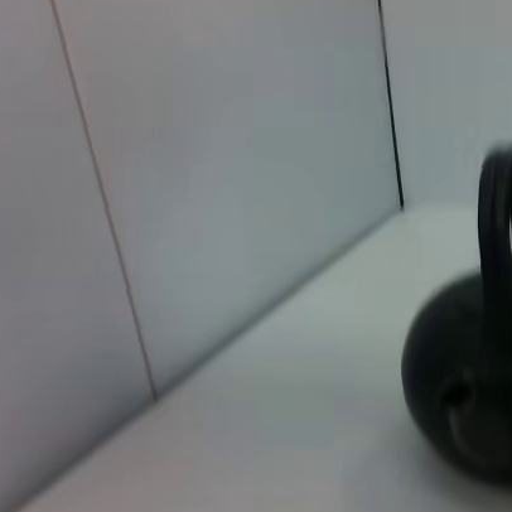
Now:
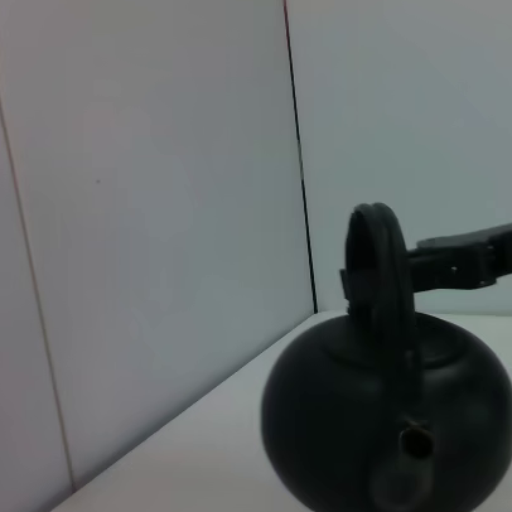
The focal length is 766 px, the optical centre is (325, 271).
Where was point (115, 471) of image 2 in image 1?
[197, 378]
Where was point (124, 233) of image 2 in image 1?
[188, 126]
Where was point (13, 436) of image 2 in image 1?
[87, 346]
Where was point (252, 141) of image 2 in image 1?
[325, 17]
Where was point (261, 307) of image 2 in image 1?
[342, 202]
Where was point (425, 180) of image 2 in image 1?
out of view
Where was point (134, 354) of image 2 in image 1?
[209, 257]
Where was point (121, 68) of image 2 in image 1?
out of view
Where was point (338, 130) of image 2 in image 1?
out of view
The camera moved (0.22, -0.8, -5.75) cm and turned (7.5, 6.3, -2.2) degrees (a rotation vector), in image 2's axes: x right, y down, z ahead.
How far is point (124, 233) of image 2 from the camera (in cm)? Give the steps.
Match in image 1: (188, 126)
Lens distortion: small
Without the rotation = (188, 126) rotated by (-7.5, -6.3, 2.2) degrees = (106, 219)
Parallax in x = 106 − 124 = -18 px
Pixels from centre = 106 − 325 = -219 px
Depth = (focal length × move right − pixels from centre × move ahead) / parallax = (766 × 0.22 − (-219) × (-5.75)) / (-18) = (168.52 − 1259.25) / (-18) = -1090.73 / (-18) = 60.6 cm
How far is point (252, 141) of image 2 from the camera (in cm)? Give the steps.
Match in image 1: (325, 17)
Lens distortion: small
Without the rotation = (325, 17) rotated by (-7.5, -6.3, 2.2) degrees = (249, 122)
Parallax in y = 122 − 141 = -19 px
Pixels from centre = 122 − 271 = -149 px
Depth = (focal length × move down − pixels from centre × move ahead) / parallax = (766 × (-0.8) − (-149) × (-5.75)) / (-19) = (-612.8 − 856.75) / (-19) = -1469.55 / (-19) = 77.3 cm
